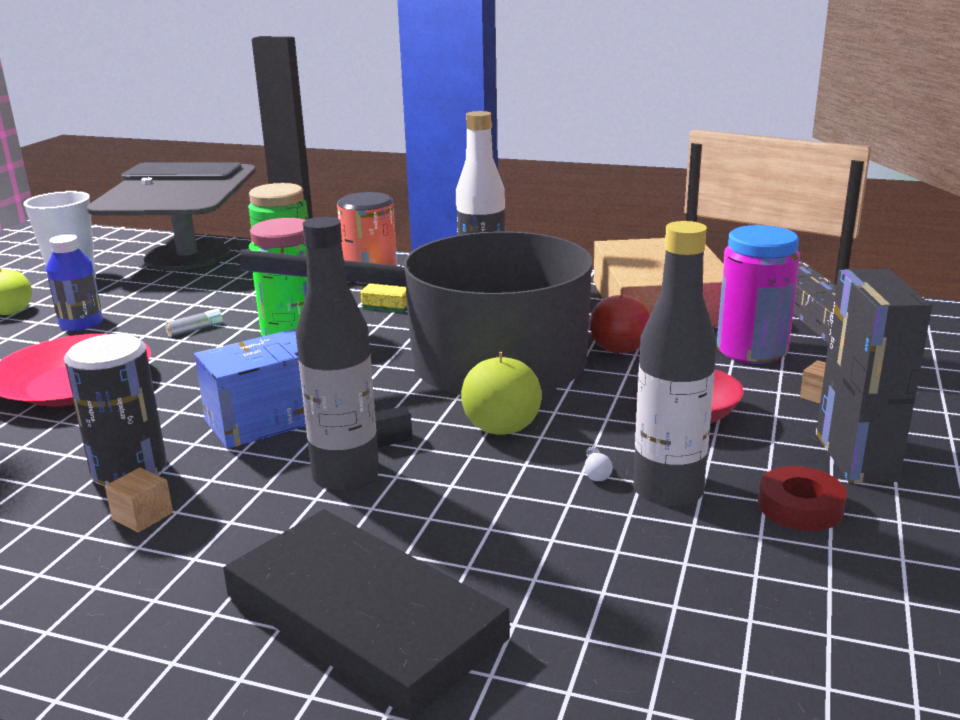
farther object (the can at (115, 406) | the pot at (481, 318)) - The pot
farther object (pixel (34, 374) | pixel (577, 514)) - Pixel (34, 374)
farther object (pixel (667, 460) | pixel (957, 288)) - Pixel (957, 288)
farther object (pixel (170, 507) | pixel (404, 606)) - Pixel (170, 507)
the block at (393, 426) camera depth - 89.9 cm
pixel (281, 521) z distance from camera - 79.6 cm
